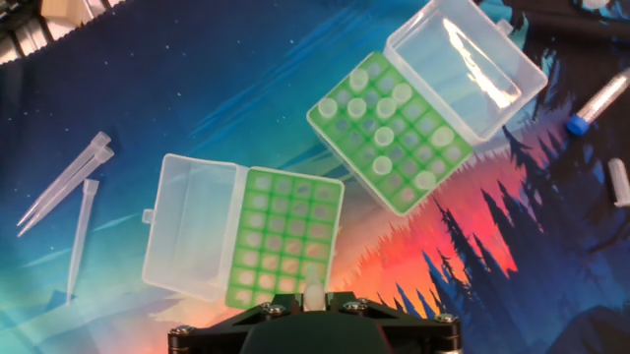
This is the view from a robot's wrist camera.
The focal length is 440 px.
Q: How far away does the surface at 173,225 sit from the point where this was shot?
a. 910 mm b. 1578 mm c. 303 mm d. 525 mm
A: d. 525 mm
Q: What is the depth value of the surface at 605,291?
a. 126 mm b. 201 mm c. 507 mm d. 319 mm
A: c. 507 mm
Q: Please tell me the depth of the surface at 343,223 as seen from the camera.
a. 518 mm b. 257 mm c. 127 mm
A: a. 518 mm
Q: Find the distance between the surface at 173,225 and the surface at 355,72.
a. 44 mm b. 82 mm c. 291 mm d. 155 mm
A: c. 291 mm
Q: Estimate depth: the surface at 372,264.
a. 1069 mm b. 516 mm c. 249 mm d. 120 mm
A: b. 516 mm
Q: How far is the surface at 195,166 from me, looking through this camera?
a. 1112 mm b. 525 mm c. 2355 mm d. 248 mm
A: b. 525 mm
